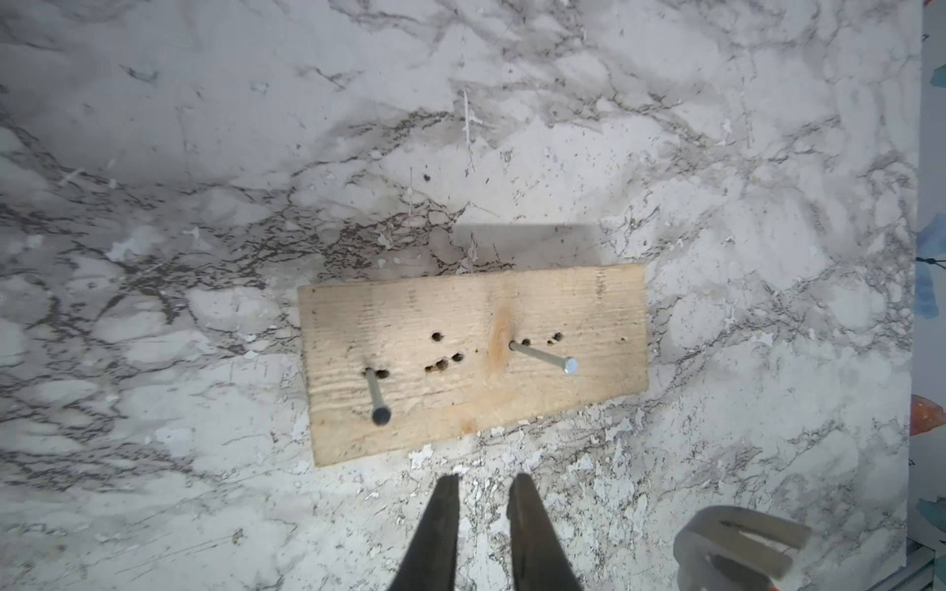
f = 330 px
Could you tell me how far apart the nail located at (514,345) and the pale wooden board located at (369,323) really are, in inches? 3.0 inches
Figure out the length of the pale wooden board. Report lengths in inches. 7.8 inches
What's the grasp width for the pale wooden board, in inches? 3.1 inches
